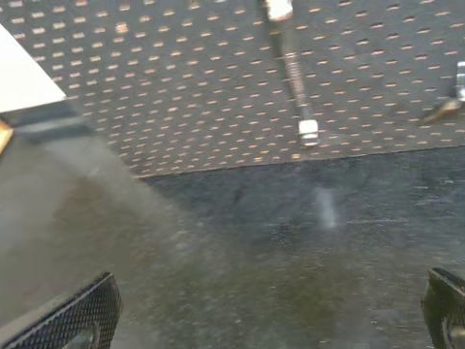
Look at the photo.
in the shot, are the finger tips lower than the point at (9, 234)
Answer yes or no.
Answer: Yes
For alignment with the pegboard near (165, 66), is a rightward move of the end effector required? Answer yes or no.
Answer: No
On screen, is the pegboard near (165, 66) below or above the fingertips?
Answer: Above
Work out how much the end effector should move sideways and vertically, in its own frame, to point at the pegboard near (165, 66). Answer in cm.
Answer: 12 left, 3 up
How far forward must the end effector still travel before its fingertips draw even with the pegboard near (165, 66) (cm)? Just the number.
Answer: 27
